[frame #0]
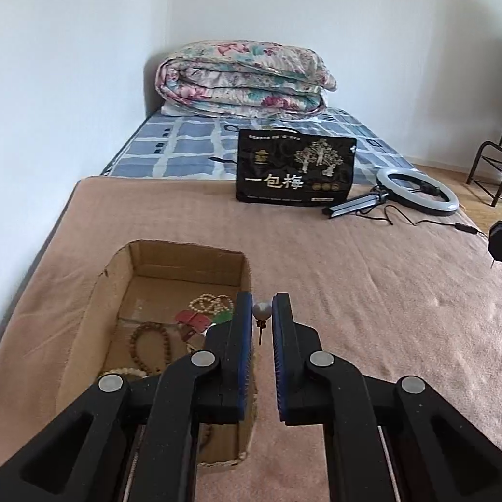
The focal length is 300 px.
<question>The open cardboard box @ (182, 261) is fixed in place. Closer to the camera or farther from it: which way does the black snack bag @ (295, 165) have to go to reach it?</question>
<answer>closer</answer>
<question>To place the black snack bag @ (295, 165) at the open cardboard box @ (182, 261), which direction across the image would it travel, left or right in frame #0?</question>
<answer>left</answer>
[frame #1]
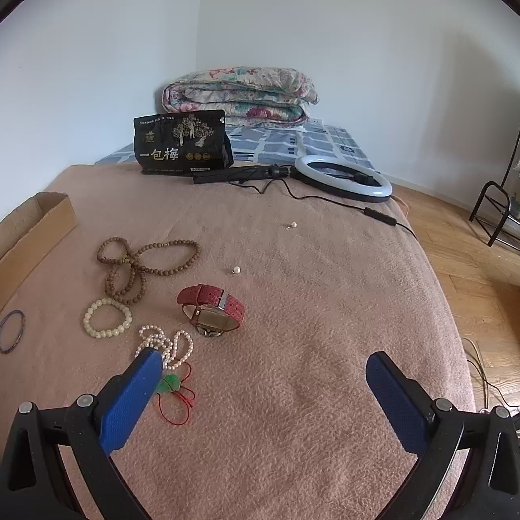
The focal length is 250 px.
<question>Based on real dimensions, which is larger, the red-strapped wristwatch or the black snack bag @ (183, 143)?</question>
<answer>the black snack bag</answer>
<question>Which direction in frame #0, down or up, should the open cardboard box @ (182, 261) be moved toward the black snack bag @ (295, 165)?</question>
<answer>up</answer>
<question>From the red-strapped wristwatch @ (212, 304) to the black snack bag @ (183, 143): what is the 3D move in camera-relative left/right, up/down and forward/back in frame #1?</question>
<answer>left: 131 millimeters; up: 319 millimeters; forward: 262 millimeters</answer>
